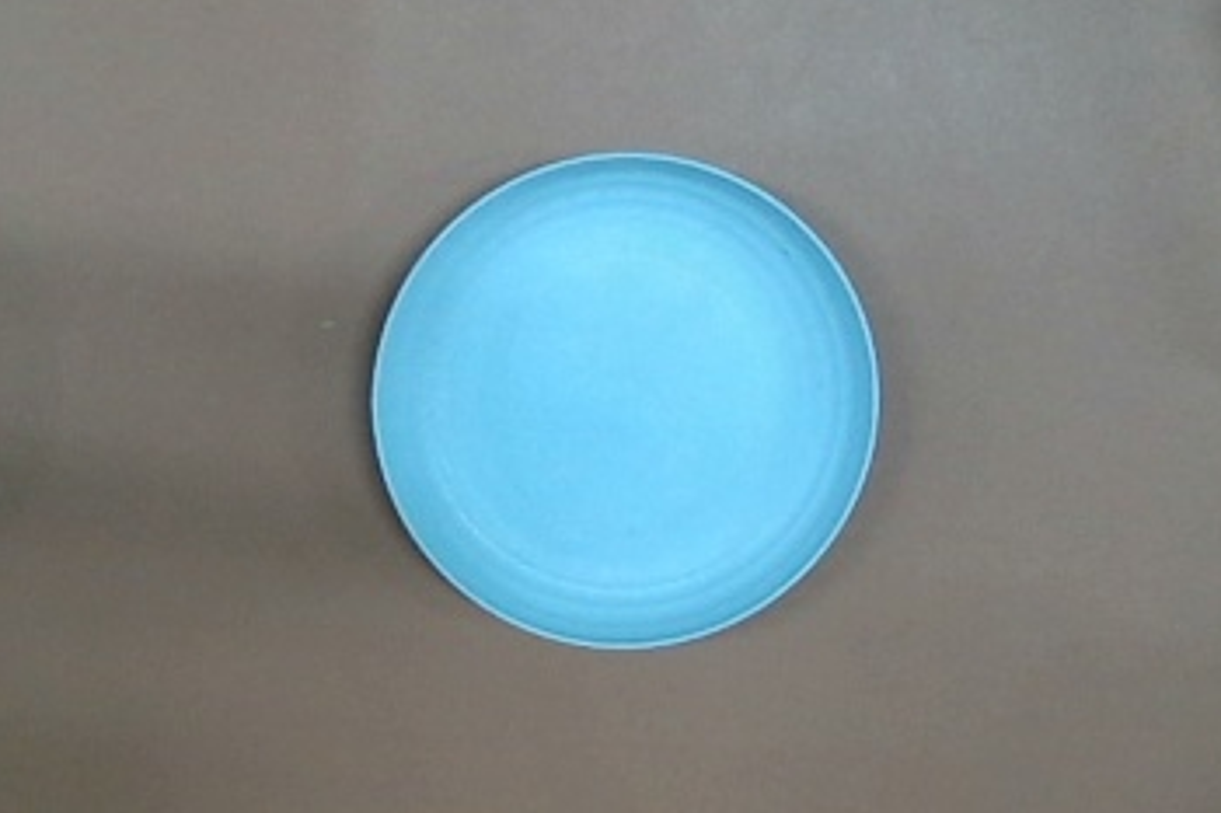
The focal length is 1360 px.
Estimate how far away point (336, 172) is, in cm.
53.9
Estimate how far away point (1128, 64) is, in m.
0.528
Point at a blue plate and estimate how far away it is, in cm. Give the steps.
Pixel: (626, 368)
Opposite edges: (375, 401), (877, 401)
Span in pixels = 877 - 375 = 502 px
True span ≈ 20.4 cm
Depth = focal length × true span / span in pixels = 1360 × 20.4 / 502 = 55.3 cm
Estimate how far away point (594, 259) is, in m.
0.543
